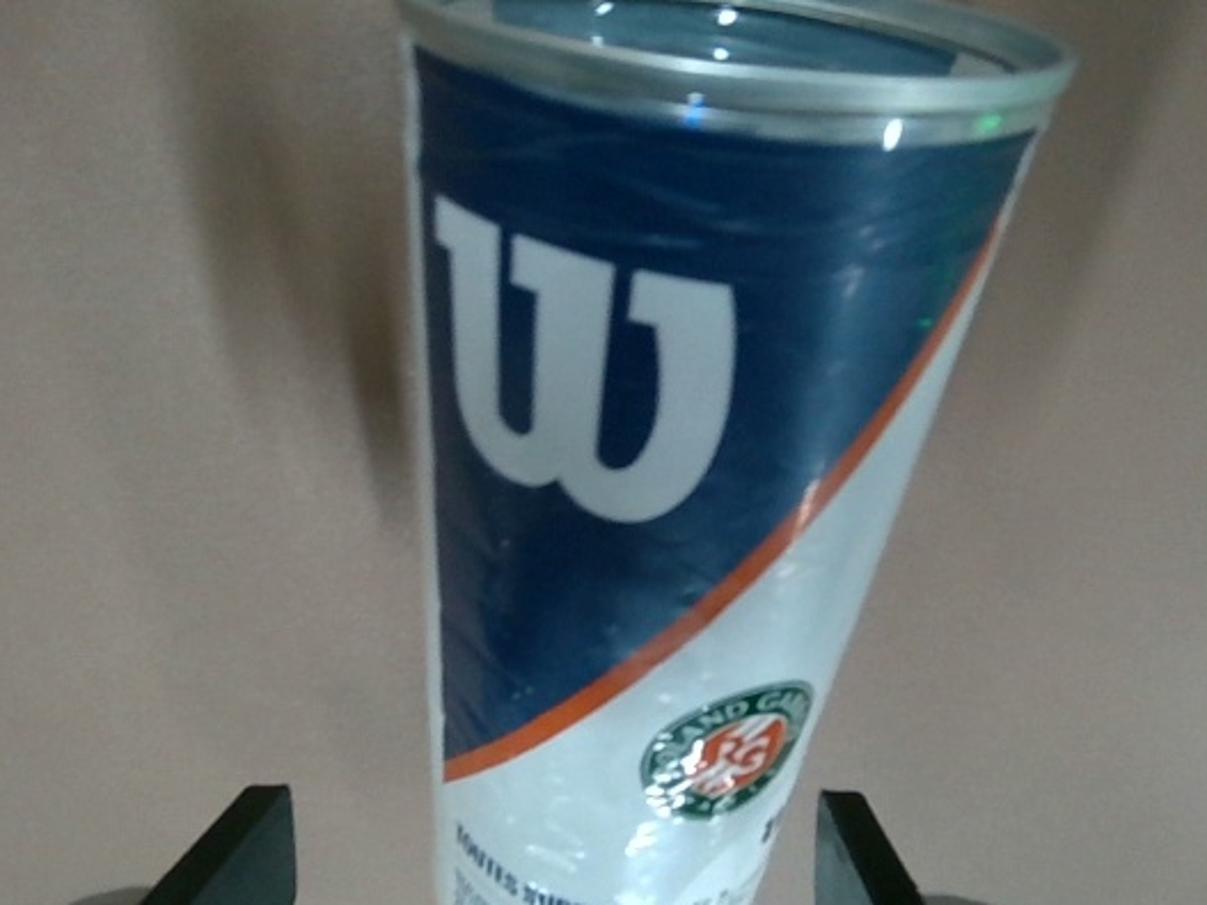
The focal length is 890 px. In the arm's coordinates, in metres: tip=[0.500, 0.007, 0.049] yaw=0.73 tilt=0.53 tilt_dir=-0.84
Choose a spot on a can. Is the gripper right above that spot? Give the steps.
Can: at (674, 496)
Where the gripper would land: (553, 840)
Gap right in the picture: about 0.019 m
Gap up in the picture: about 0.089 m
Picture right, in the arm's axes = (cos(yaw), sin(yaw)) = (cos(0.73), sin(0.73)) = (0.745, 0.667)
Picture up, in the arm's axes = (-sin(yaw), cos(yaw)) = (-0.667, 0.745)
Move = gap right * picture right + gap up * picture up = 0.019 * (0.745, 0.667) + 0.089 * (-0.667, 0.745) = (-0.045, 0.079) m
New position = tip + move = (0.500, 0.007) + (-0.045, 0.079) = (0.455, 0.086) m
Length of the move = sqrt((-0.045)^2 + 0.079^2) = 0.091 m
Lined up (within 0.02 m)? 0.091 >= 0.02, so no
